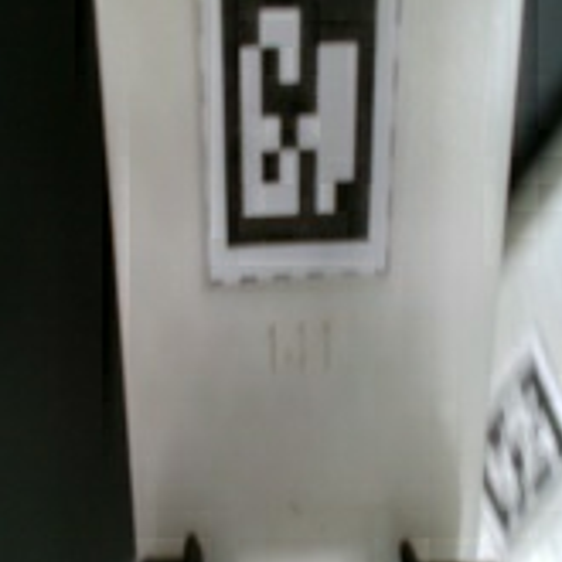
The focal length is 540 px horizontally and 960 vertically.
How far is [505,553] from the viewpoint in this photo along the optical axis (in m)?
0.148

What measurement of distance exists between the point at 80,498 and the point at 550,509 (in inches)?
4.96

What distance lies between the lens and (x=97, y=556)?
14.4 cm

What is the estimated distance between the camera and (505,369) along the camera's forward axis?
139mm

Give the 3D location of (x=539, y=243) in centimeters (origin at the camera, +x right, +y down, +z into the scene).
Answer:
(6.3, -0.5, 13.4)

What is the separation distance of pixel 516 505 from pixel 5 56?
0.465 ft

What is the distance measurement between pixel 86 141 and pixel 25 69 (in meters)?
0.015

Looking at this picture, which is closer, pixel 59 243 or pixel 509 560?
pixel 59 243

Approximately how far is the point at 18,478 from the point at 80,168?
5.0cm

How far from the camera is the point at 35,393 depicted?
134 millimetres

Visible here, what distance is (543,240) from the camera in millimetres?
133

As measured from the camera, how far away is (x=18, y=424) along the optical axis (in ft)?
0.445

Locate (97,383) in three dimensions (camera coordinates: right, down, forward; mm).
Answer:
(-47, 15, 135)

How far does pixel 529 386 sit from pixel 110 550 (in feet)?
0.372

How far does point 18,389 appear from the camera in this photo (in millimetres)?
134

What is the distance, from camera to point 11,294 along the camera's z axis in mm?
130

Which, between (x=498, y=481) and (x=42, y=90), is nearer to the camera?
(x=42, y=90)

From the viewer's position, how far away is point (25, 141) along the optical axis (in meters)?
0.124

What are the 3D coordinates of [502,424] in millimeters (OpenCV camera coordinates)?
(58, 21, 141)

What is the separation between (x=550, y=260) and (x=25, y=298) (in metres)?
0.128
